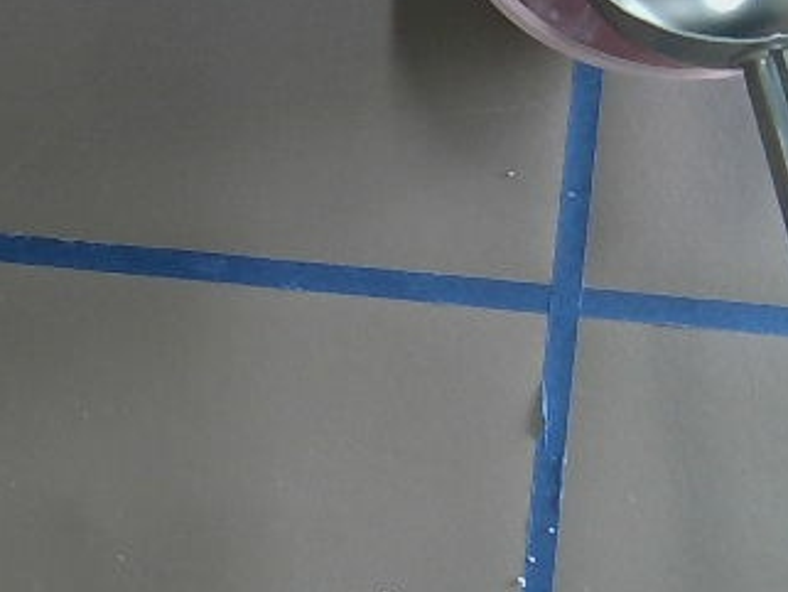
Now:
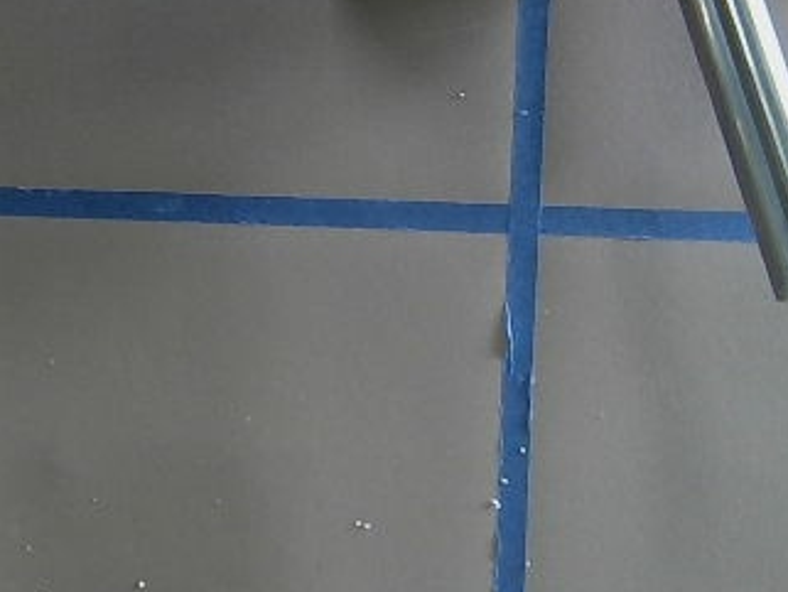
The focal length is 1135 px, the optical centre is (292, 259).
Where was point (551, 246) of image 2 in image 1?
[590, 329]
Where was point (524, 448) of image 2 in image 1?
[552, 528]
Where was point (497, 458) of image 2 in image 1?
[525, 536]
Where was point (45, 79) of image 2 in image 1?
[94, 131]
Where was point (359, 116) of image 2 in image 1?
[407, 188]
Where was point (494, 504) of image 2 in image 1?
[520, 582]
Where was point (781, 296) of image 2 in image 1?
out of view
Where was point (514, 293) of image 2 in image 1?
[551, 373]
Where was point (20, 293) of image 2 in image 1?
[57, 345]
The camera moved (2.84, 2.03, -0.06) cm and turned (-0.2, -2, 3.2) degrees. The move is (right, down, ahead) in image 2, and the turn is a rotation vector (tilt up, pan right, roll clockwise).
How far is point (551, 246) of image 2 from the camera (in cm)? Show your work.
Same point in image 1: (590, 329)
Lens distortion: small
With the camera's turn undone = (590, 329) rotated by (0.2, 2, -3.2) degrees = (636, 308)
Disparity in x = 636 − 551 = 85 px
Pixels from centre = 636 − 292 = 344 px
Depth = (focal length × move right − pixels from centre × move ahead) ÷ disparity = (1135 × 2.84 − 344 × (-0.06)) ÷ 85 = (3223.4 − (-20.64)) ÷ 85 = 3244.04 ÷ 85 = 38.2 cm
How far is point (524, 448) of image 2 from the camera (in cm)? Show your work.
Same point in image 1: (552, 528)
Lens distortion: small
With the camera's turn undone = (552, 528) rotated by (0.2, 2, -3.2) degrees = (608, 510)
Disparity in x = 608 − 524 = 84 px
Pixels from centre = 608 − 292 = 316 px
Depth = (focal length × move right − pixels from centre × move ahead) ÷ disparity = (1135 × 2.84 − 316 × (-0.06)) ÷ 84 = (3223.4 − (-18.96)) ÷ 84 = 3242.36 ÷ 84 = 38.6 cm
